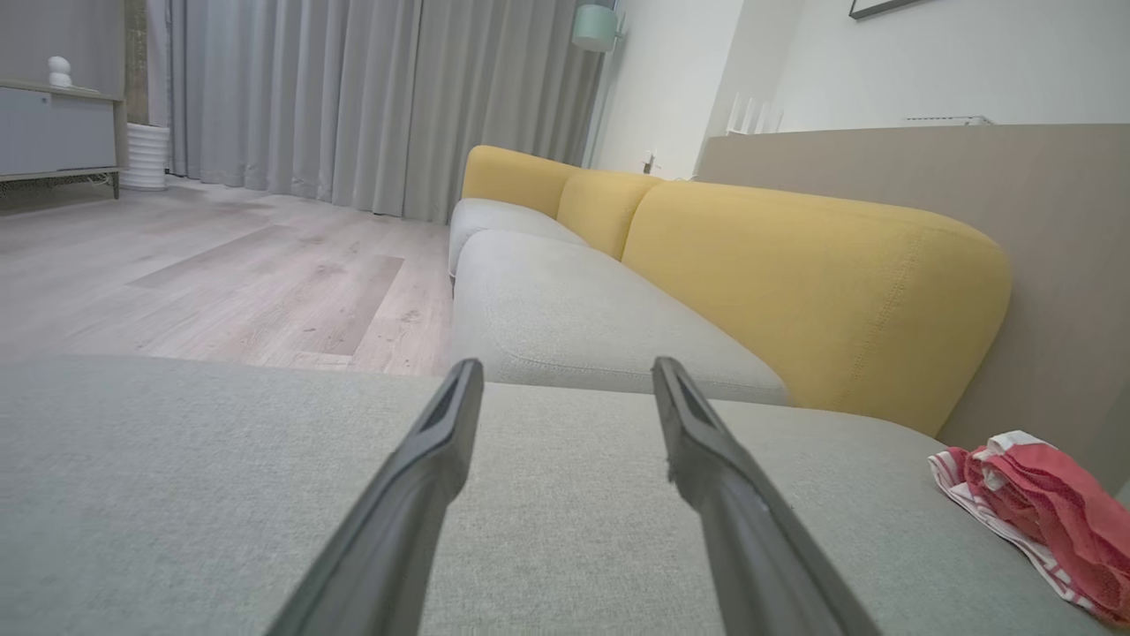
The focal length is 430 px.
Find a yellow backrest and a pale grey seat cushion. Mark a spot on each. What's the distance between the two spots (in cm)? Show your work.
Yellow backrest: pixel (857, 288), depth ≈ 72.2 cm
Pale grey seat cushion: pixel (562, 321), depth ≈ 71.3 cm
Offset across the image ≈ 50.2 cm
Depth offset = 72.2 - 71.3 = 0.9 cm
Distance = √(offset across the image² + depth offset²) = √(50.2² + 0.9²) = 50.2 cm
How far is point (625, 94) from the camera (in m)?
2.79
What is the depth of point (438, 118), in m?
3.23
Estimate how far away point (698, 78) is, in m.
1.93
